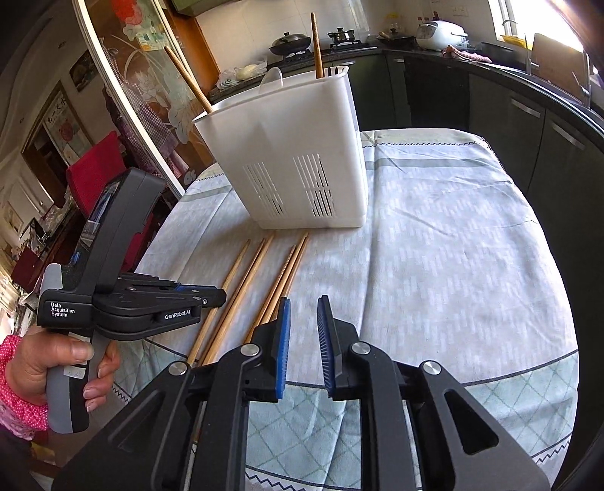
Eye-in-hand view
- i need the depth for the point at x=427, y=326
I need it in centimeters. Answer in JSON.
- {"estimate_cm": 15.7}
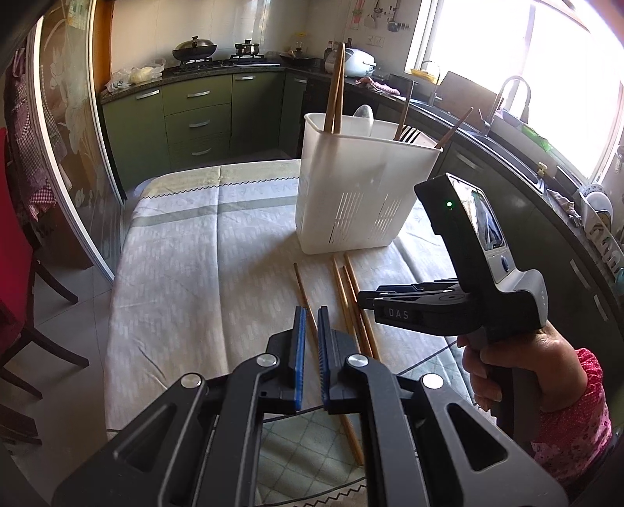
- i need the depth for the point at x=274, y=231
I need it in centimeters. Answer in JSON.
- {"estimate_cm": 31.6}
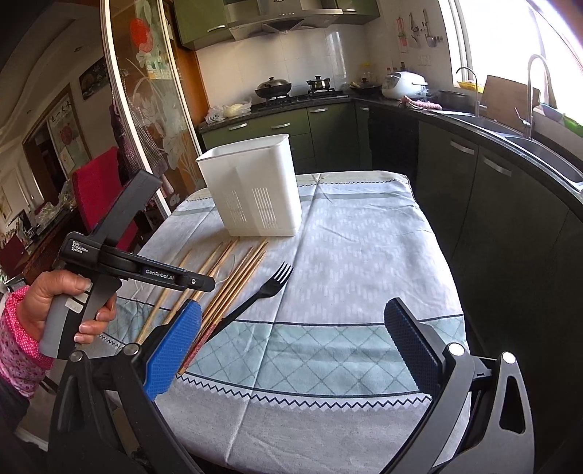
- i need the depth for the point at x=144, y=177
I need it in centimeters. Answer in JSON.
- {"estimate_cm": 17.6}
